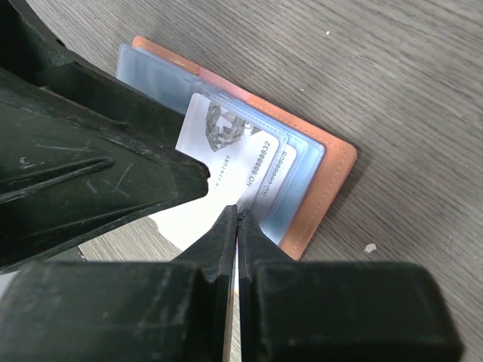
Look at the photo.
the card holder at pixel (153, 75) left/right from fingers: left 5.0 cm
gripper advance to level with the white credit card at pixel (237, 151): 2.1 cm
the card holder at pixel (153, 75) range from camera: 17.3 cm
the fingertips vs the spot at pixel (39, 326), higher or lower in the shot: higher
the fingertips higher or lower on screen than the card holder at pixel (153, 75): lower
